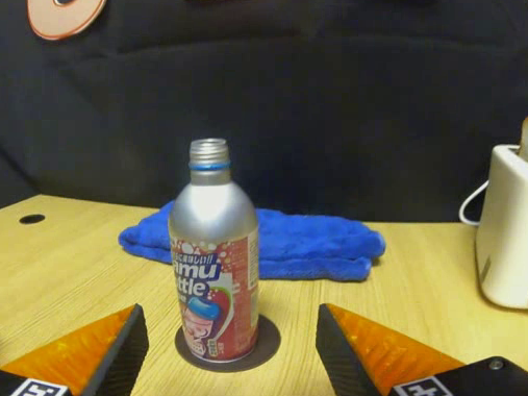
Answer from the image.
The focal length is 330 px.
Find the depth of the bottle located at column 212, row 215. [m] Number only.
0.196
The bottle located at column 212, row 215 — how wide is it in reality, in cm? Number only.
5.5
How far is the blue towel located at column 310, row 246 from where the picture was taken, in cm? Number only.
37.6
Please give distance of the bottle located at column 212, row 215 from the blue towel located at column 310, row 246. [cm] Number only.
22.2
